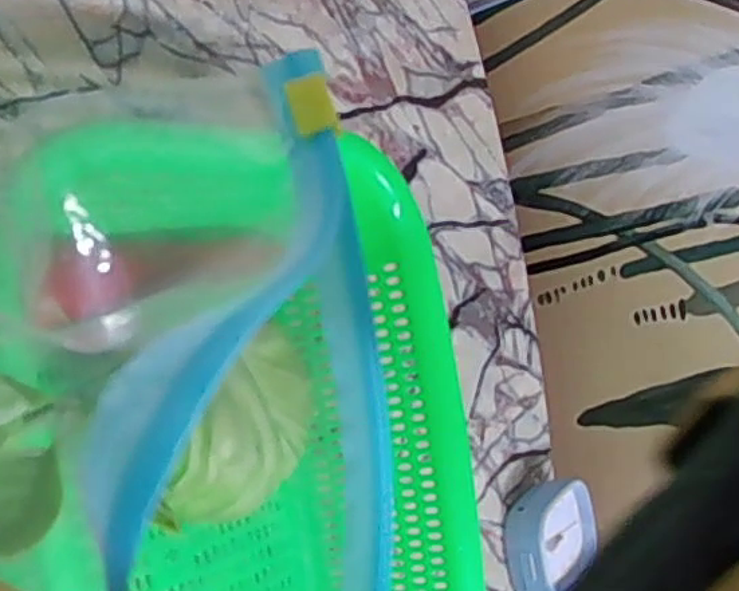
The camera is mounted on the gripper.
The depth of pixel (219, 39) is 51.2 centimeters.
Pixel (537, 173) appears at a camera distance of 86.8 centimeters.
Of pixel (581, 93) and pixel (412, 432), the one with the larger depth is pixel (581, 93).
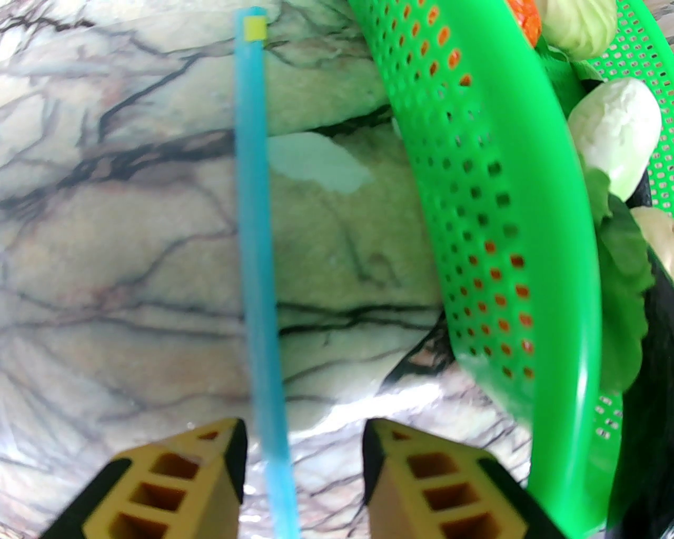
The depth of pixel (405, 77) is 10.8 centimeters.
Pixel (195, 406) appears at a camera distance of 12.2 centimeters.
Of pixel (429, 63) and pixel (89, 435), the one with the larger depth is pixel (89, 435).
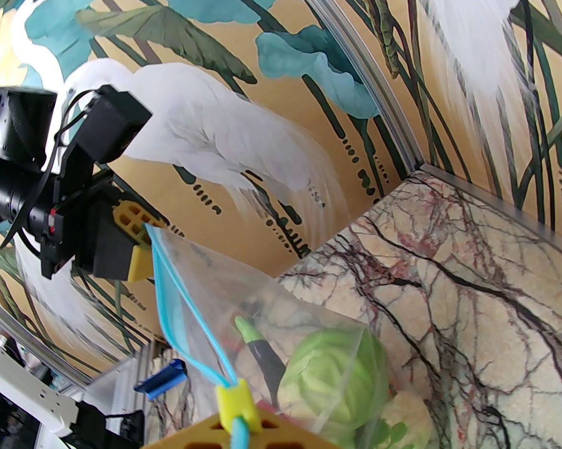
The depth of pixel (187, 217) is 60.0 centimeters.
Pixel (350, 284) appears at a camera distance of 49.1 centimeters.
